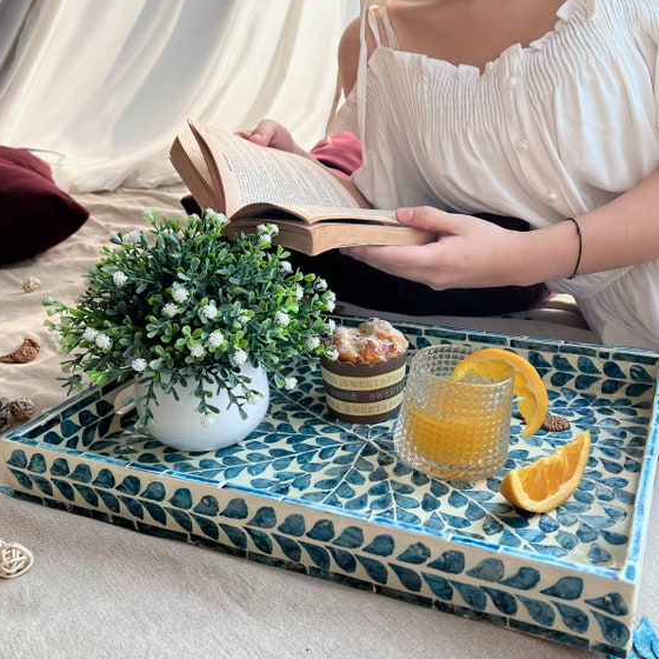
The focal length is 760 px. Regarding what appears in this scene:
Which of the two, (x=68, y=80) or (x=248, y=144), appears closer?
(x=248, y=144)

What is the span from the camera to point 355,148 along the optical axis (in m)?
1.45

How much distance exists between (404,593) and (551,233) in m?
0.50

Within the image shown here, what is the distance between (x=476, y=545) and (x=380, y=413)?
26cm

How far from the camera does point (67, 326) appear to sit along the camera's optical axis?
0.72m

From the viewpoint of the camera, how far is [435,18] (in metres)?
1.06

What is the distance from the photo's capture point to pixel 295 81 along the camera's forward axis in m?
2.56

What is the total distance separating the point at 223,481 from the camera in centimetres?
63

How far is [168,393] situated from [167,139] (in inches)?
71.3

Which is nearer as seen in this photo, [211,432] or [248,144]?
[211,432]

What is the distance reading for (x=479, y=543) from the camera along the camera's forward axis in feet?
1.78

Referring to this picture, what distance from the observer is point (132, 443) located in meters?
0.77

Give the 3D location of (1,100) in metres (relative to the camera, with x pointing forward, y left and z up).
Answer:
(2.23, 0.96, 0.67)

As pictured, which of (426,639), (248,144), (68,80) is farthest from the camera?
(68,80)

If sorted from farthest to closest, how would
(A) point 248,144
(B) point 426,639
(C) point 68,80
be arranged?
1. (C) point 68,80
2. (A) point 248,144
3. (B) point 426,639

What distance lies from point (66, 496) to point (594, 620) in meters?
0.46

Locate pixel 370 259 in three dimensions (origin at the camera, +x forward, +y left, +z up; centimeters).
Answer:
(86, -5, 8)

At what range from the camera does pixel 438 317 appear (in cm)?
119

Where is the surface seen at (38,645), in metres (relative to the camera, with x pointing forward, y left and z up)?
(0.57, 0.22, -0.23)

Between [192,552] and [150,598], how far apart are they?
56mm

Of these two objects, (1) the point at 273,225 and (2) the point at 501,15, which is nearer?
(1) the point at 273,225

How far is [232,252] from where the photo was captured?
0.72m

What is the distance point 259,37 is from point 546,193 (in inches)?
71.1
